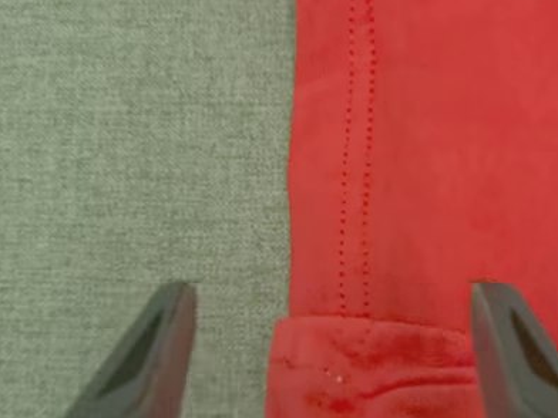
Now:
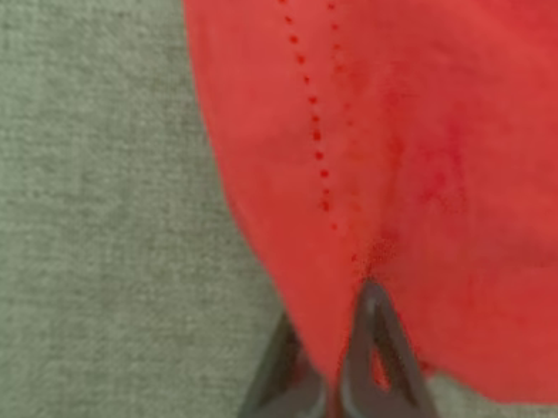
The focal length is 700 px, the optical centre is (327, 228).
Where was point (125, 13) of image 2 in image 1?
out of view
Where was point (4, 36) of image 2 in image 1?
out of view
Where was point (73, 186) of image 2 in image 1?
out of view
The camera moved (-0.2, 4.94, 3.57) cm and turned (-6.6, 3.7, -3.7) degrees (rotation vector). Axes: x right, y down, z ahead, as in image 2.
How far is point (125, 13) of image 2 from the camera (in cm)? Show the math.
In image 1: out of view, so can't triangulate
Depth by eye ≈ 9.8 cm
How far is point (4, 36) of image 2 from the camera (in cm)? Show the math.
In image 1: out of view, so can't triangulate
Depth by eye ≈ 9.6 cm
